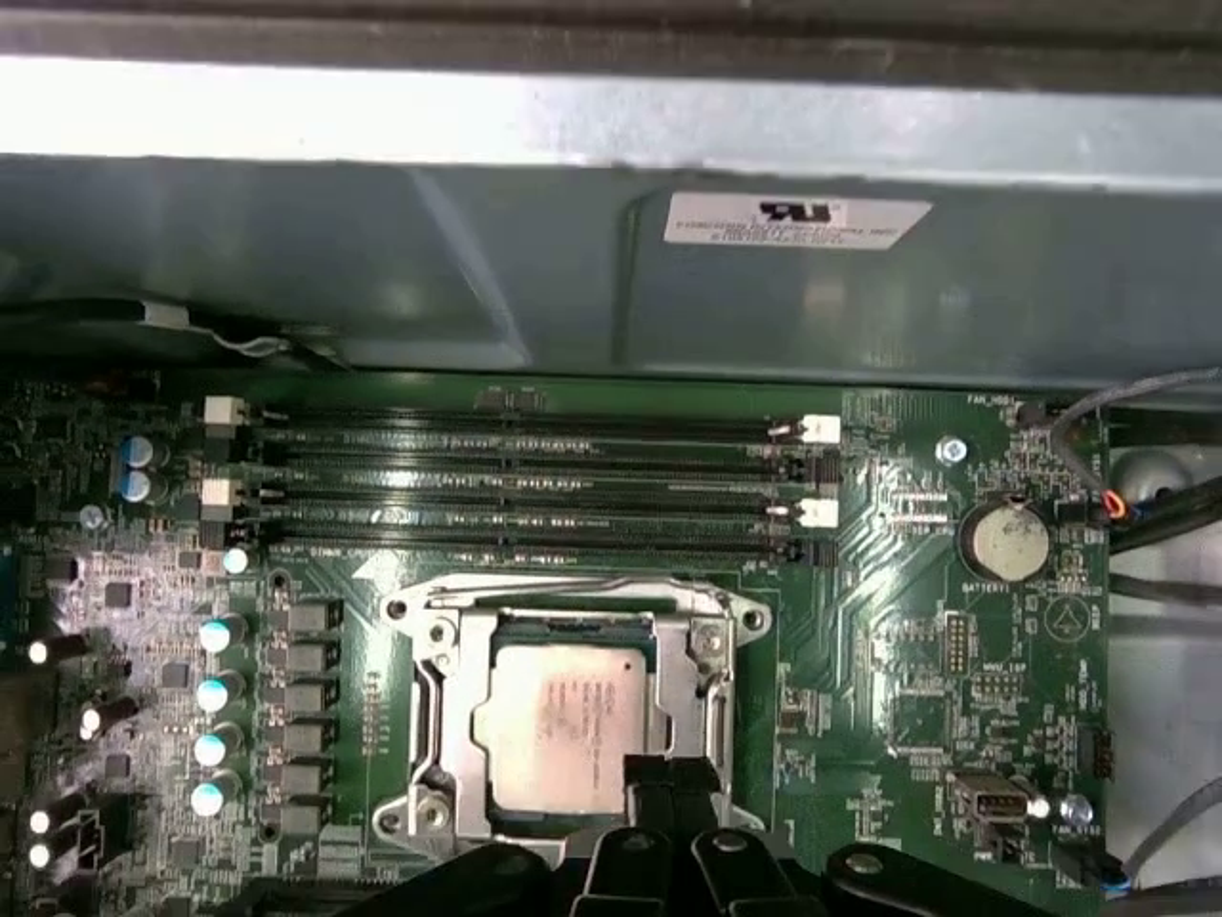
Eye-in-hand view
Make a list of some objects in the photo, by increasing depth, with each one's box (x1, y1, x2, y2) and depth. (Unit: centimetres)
1. silver screw: [846, 852, 884, 875]; 10.4 cm
2. cylindrical capacitor: [29, 827, 76, 869]; 18.5 cm
3. cylindrical capacitor: [80, 695, 139, 736]; 18.6 cm
4. cylindrical capacitor: [29, 793, 86, 835]; 18.8 cm
5. cylindrical capacitor: [191, 770, 242, 818]; 18.9 cm
6. cylindrical capacitor: [27, 634, 90, 665]; 18.9 cm
7. cylindrical capacitor: [193, 722, 244, 768]; 19.0 cm
8. green motherboard: [0, 373, 1111, 917]; 19.0 cm
9. cylindrical capacitor: [197, 671, 246, 713]; 19.0 cm
10. cylindrical capacitor: [199, 615, 246, 655]; 19.1 cm
11. metal CPU socket bracket: [372, 573, 773, 862]; 19.1 cm
12. cylindrical capacitor: [116, 470, 168, 504]; 19.2 cm
13. cylindrical capacitor: [118, 436, 170, 470]; 19.2 cm
14. silver screw: [78, 504, 107, 531]; 19.8 cm
15. black RAM slot: [286, 409, 769, 445]; 20.0 cm
16. silver screw: [936, 436, 968, 466]; 20.2 cm
17. black cable: [1109, 573, 1222, 608]; 21.7 cm

